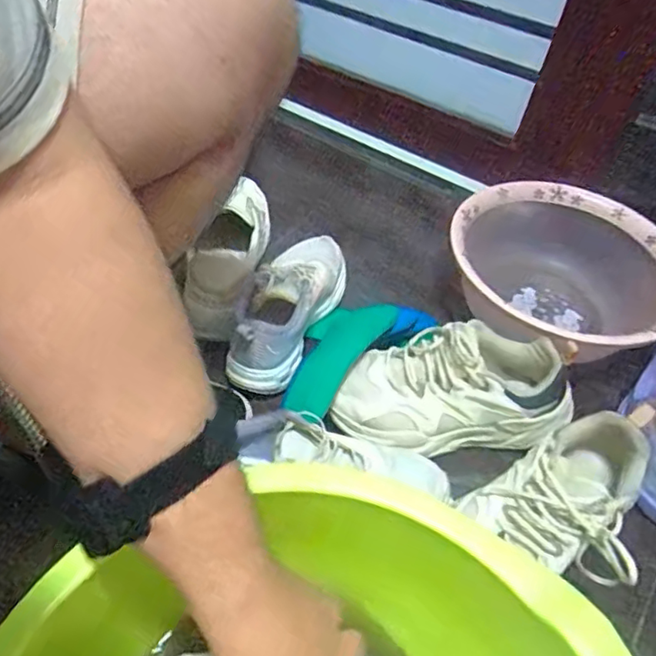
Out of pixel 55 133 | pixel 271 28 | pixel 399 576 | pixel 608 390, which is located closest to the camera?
pixel 55 133

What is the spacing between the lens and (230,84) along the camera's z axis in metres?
0.347

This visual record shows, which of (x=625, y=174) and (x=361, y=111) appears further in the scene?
(x=361, y=111)

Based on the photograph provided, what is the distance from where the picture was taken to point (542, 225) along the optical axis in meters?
0.868

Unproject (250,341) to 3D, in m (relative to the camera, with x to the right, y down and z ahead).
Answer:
(-0.084, 0.014, 0.608)

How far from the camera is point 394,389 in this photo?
0.638 metres

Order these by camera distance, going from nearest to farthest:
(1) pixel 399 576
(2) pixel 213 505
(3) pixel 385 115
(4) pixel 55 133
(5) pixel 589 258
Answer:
(4) pixel 55 133, (2) pixel 213 505, (1) pixel 399 576, (5) pixel 589 258, (3) pixel 385 115

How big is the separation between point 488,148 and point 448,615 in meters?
0.753

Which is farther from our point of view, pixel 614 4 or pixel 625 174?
pixel 625 174

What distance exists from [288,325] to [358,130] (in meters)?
0.537

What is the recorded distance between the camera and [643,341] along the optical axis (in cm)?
67.6

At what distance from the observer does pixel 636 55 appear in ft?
2.184

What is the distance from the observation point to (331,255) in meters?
0.781

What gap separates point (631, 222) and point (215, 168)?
2.177 ft

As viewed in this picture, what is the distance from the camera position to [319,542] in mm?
491

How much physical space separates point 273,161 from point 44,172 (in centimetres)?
77.4

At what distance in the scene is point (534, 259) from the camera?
34.54 inches

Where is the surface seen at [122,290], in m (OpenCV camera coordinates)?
(-0.089, -0.016, 0.242)

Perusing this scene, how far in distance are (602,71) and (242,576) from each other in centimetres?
71.8

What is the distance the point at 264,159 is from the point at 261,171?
3.3cm

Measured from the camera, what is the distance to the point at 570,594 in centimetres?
39.0

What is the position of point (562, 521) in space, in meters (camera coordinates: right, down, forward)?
(0.205, 0.170, 0.529)

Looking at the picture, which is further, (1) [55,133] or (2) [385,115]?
(2) [385,115]
